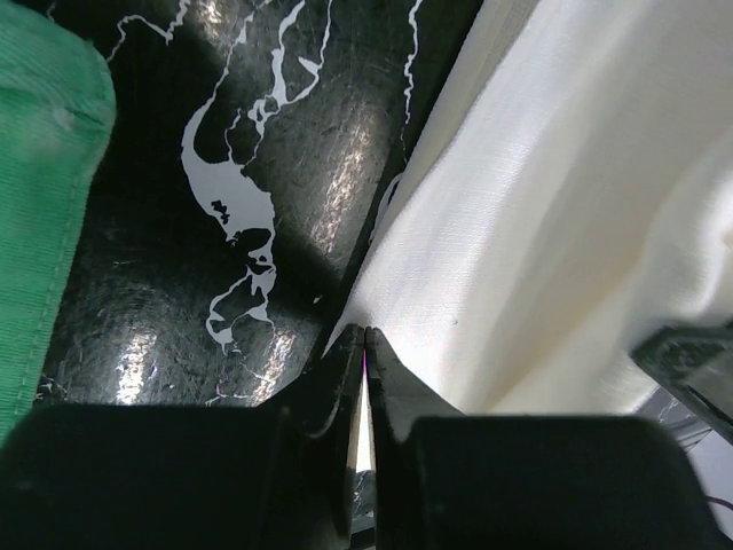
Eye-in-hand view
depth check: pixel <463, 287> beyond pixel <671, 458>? yes
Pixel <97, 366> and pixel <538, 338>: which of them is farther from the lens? pixel <538, 338>
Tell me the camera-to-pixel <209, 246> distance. 110 millimeters
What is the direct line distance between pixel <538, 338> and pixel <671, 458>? 171 millimeters
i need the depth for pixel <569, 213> 160 millimeters
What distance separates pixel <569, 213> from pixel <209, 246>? 123 millimeters
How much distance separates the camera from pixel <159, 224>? 101 millimeters
